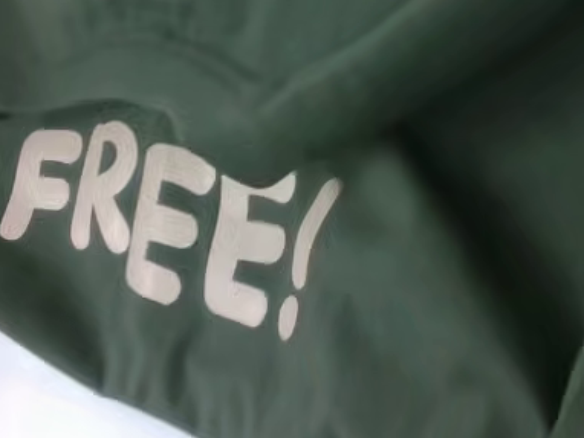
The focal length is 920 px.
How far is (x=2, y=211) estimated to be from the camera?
40.6 centimetres

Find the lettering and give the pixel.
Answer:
(168,229)

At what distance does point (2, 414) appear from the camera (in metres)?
0.393

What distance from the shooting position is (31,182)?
1.296 ft

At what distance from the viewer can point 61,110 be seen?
38.7 centimetres

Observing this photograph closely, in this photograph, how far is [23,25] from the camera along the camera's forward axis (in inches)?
16.36
